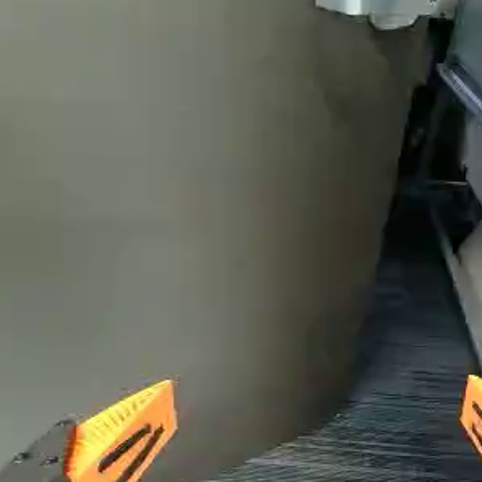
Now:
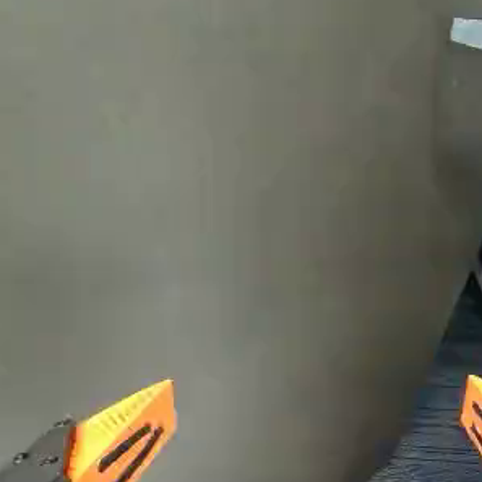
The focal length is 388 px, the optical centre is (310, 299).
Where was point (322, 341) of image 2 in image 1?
[255, 256]
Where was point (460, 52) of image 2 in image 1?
[331, 17]
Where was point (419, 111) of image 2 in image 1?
[306, 61]
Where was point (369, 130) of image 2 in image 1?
[266, 73]
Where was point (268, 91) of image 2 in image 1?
[180, 38]
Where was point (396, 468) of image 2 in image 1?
[347, 408]
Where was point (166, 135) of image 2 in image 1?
[109, 66]
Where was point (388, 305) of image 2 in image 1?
[312, 231]
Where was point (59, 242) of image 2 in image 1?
[38, 140]
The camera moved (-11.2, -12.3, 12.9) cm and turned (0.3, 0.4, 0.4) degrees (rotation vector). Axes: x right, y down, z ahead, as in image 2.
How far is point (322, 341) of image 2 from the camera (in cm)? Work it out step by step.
Match in image 1: (255, 256)
Lens distortion: small
Without the rotation = (255, 256) rotated by (-0.3, -0.4, -0.4) degrees = (252, 258)
Shift in y = 258 - 341 = -83 px
Pixels from centre = 258 - 299 = -41 px
Depth = (focal length * move down - pixels from centre * move ahead) / shift = (388 * (-12.3) - (-41) * 12.9) / (-83) = (-4772.4 - (-528.9)) / (-83) = -4243.5 / (-83) = 51.1 cm
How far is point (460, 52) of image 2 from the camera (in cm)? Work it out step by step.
Match in image 1: (331, 17)
Lens distortion: small
Without the rotation = (331, 17) rotated by (-0.3, -0.4, -0.4) degrees = (326, 20)
Shift in x = 326 - 460 = -134 px
Pixels from centre = 326 - 310 = 16 px
Depth = (focal length * move right - pixels from centre * move ahead) / shift = (388 * (-11.2) - 16 * 12.9) / (-134) = (-4345.6 - 206.4) / (-134) = -4552 / (-134) = 34.0 cm
